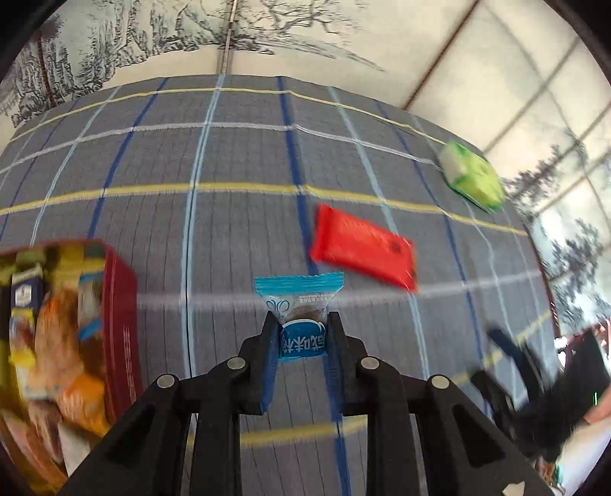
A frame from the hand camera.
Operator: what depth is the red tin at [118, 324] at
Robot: 11.1cm
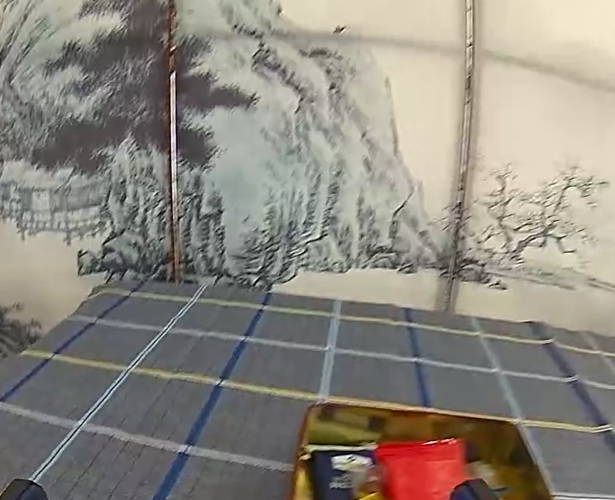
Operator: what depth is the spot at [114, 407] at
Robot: 40.3cm
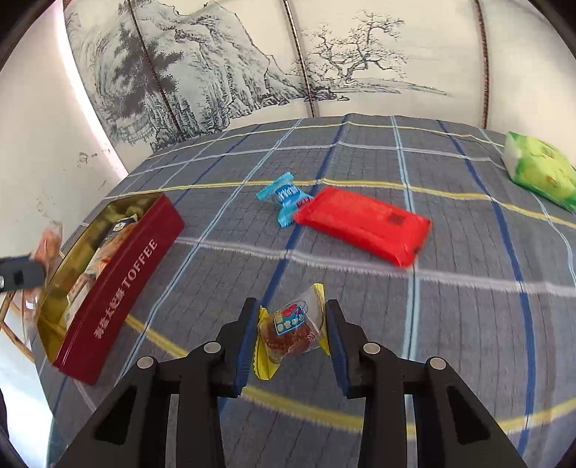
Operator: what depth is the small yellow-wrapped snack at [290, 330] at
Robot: 10.4cm
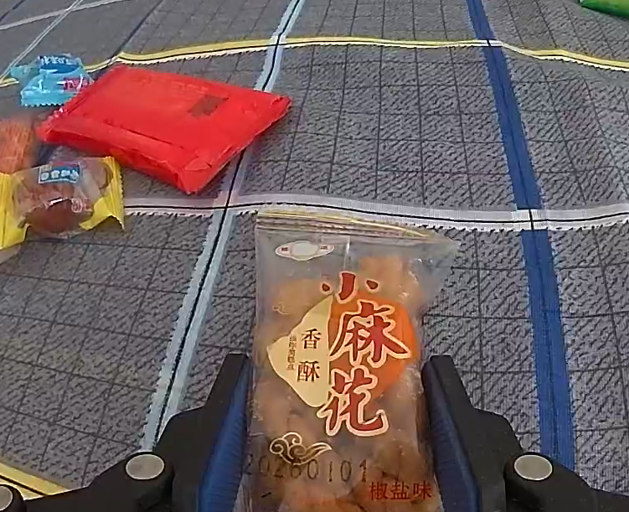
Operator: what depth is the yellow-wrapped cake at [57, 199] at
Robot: 17.1cm
